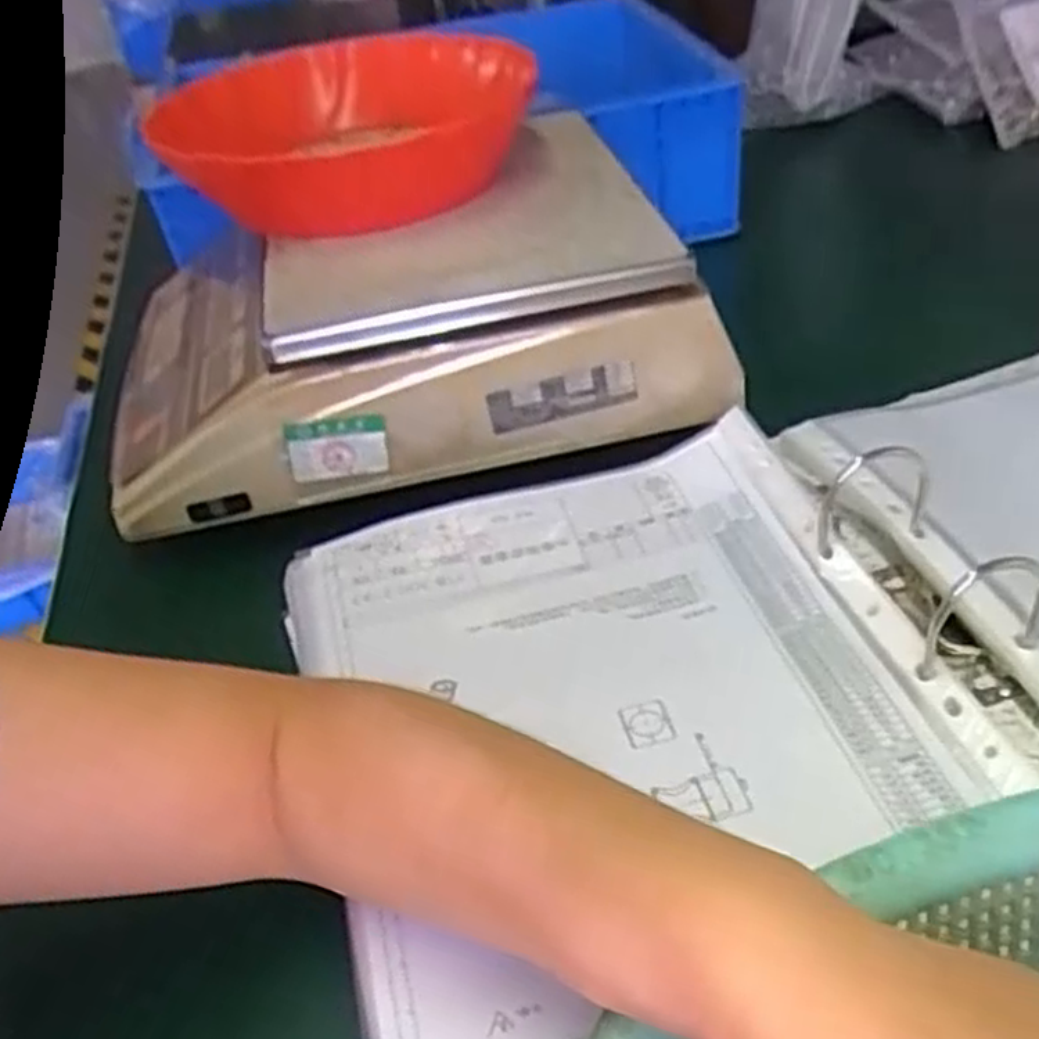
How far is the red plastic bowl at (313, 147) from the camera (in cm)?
54.8
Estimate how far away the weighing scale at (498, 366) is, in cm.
61.0
